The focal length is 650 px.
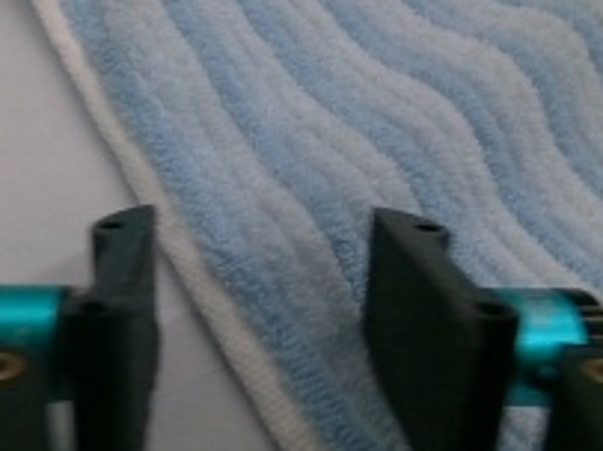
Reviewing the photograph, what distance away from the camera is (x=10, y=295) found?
0.07m

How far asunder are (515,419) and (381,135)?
65 millimetres

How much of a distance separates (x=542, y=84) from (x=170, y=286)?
3.85 inches

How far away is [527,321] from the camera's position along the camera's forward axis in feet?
0.26

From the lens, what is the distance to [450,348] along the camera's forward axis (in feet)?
0.25

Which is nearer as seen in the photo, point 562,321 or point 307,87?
point 562,321

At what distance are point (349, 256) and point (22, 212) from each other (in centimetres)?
6.1

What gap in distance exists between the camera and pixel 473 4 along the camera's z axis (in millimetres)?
166

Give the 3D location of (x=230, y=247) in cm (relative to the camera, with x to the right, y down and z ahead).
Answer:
(-1.3, 0.4, 11.7)

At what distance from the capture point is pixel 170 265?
113mm

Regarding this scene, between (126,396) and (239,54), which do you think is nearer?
(126,396)

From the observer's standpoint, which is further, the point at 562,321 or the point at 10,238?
the point at 10,238

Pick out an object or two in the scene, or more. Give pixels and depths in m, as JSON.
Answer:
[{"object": "white hem", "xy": [227, 333], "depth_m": 0.108}]

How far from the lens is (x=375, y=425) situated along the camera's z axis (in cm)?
10.6

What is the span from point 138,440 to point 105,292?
0.02m

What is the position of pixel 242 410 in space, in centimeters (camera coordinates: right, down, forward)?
(-1.0, 3.0, 10.2)

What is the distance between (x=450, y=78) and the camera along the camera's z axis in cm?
15.1

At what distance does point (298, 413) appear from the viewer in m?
0.10
